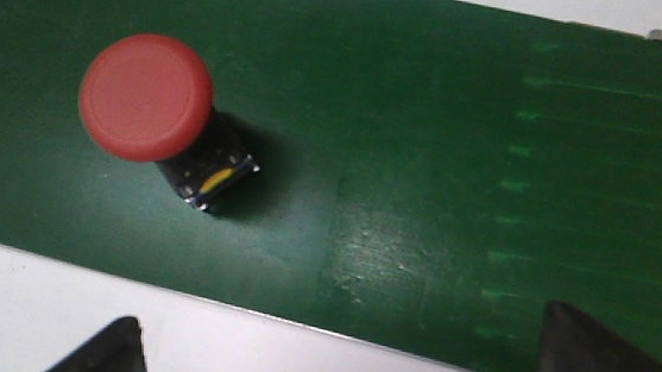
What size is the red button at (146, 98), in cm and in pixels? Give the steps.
True size ≈ 3.7 cm
Endpoints: (80, 98), (212, 98)
Size in the image = 212 - 80 = 132 px
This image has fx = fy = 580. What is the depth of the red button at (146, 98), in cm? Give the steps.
Depth = focal length * true size / size in the image = 580 * 3.7 / 132 = 16.3 cm
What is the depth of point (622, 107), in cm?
23.2
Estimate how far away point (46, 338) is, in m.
0.30
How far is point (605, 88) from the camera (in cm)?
23.4
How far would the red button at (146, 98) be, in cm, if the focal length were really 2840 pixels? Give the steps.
Depth = focal length * true size / size in the image = 2840 * 3.7 / 132 = 79.6 cm
